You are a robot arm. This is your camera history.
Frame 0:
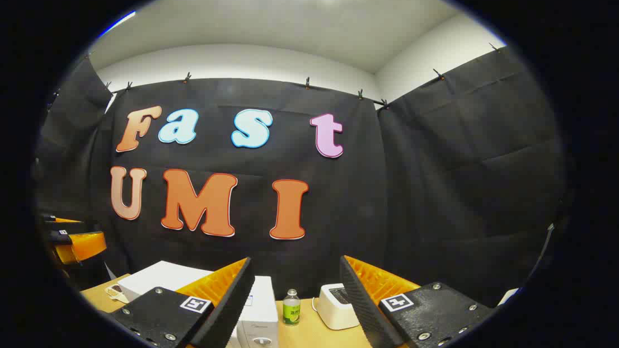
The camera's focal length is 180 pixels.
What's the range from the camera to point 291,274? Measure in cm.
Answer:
67.4 cm.
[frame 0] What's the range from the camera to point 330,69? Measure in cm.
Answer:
158.2 cm.
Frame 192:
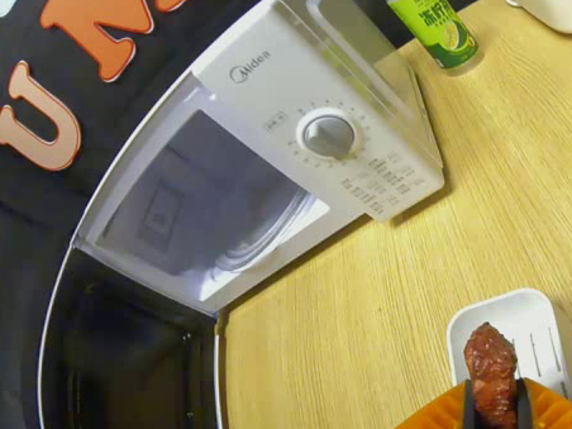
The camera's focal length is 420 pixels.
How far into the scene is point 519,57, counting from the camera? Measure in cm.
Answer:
39.1 cm.
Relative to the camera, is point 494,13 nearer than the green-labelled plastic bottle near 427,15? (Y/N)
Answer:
N.
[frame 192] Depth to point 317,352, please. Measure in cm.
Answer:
40.3 cm.
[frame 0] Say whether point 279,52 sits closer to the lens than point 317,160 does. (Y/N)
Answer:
N.
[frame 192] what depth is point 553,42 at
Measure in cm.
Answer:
35.8 cm.
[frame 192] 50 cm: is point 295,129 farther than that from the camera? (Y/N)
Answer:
N.
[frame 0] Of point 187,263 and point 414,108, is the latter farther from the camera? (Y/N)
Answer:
Y.
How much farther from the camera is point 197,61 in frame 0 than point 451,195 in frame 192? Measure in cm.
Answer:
70.3 cm.
